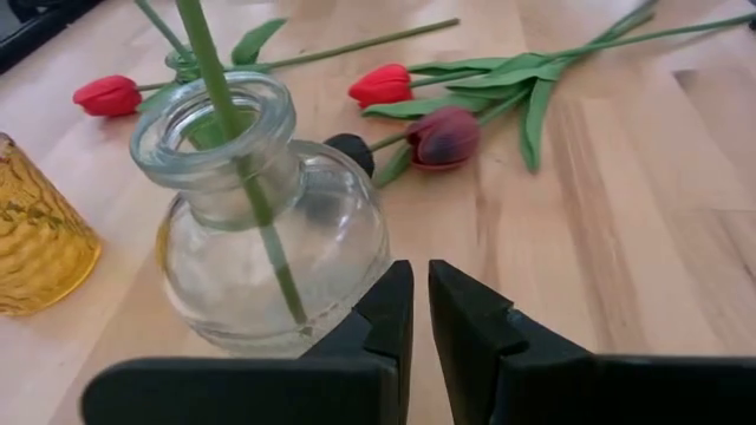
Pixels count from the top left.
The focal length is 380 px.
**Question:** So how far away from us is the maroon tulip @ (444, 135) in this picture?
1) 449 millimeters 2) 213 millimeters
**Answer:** 2) 213 millimeters

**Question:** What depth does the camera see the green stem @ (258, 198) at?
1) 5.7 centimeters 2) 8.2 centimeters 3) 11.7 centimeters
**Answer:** 2) 8.2 centimeters

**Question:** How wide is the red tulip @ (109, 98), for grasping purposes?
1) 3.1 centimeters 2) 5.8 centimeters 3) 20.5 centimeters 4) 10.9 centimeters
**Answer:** 1) 3.1 centimeters

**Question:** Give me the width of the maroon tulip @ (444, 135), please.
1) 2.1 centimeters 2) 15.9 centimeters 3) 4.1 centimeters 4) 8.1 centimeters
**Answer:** 3) 4.1 centimeters

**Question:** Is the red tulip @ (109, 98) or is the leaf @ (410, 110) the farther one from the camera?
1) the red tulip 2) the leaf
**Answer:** 1) the red tulip

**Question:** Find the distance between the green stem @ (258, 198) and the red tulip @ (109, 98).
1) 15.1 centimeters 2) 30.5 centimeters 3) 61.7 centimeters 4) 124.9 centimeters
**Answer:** 2) 30.5 centimeters

